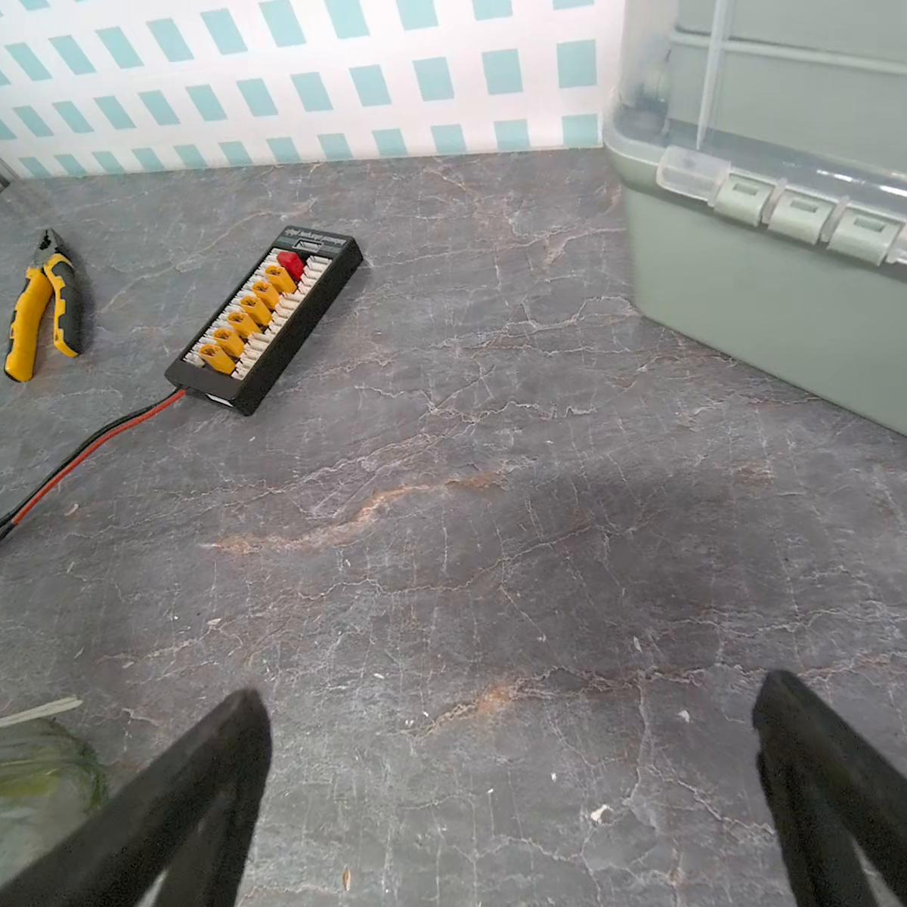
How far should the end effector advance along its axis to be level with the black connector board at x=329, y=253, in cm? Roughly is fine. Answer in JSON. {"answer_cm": 32}
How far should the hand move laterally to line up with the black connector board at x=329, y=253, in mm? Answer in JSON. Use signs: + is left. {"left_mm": 129}
